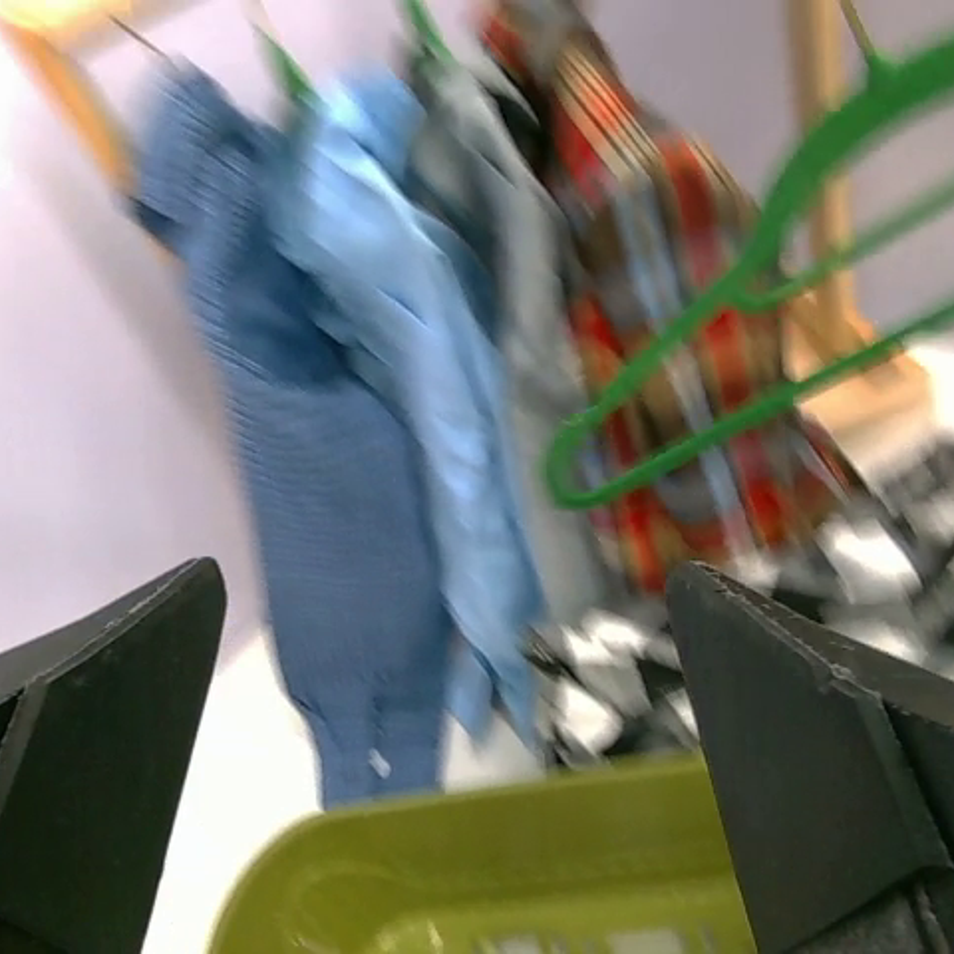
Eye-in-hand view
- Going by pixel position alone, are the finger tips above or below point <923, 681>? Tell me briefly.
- In the photo, the finger tips are above point <923, 681>.
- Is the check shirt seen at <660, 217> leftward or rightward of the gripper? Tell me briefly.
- My answer: right.
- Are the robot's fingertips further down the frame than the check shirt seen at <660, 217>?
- Yes.
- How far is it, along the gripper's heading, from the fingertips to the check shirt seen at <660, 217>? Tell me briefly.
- Approximately 10.5 inches.
